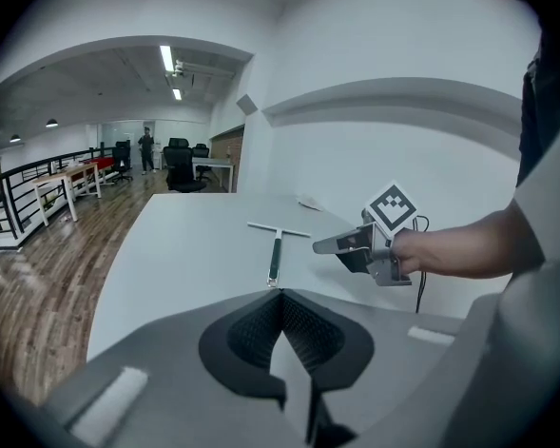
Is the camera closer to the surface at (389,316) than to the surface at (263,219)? Yes
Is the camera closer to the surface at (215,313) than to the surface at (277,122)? Yes
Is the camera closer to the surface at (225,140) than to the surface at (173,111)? Yes
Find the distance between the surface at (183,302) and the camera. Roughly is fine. 24cm
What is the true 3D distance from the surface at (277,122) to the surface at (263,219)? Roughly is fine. 129cm
